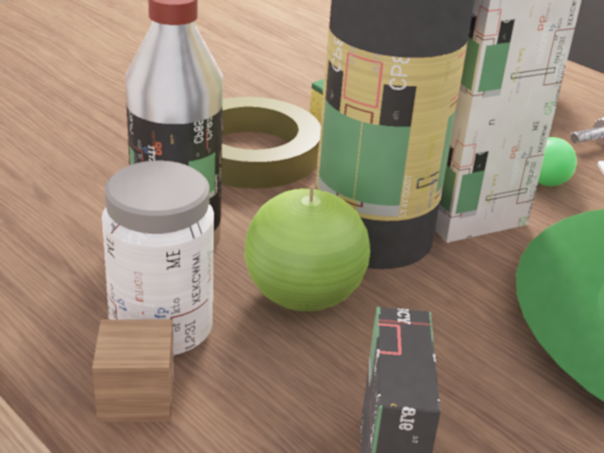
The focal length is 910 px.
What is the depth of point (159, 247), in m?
0.48
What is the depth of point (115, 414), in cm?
48.7
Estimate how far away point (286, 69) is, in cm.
89.2
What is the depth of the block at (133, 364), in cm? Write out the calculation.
Real span ≈ 5.4 cm
Edge pixels: (133, 320), (133, 421)
Apparent span = 421 - 320 = 101 px
Distance from the camera = focal length × real span / apparent span = 910 × 5.4 / 101 = 48.7 cm
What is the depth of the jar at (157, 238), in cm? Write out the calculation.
Real span ≈ 8.9 cm
Edge pixels: (157, 161), (157, 319)
Apparent span = 319 - 161 = 158 px
Distance from the camera = focal length × real span / apparent span = 910 × 8.9 / 158 = 51.3 cm
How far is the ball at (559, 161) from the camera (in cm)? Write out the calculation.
Real span ≈ 3.5 cm
Edge pixels: (554, 185), (564, 141)
Apparent span = √((564 - 554)² + (185 - 141)²) = 45 px
Distance from the camera = focal length × real span / apparent span = 910 × 3.5 / 45 = 70.8 cm
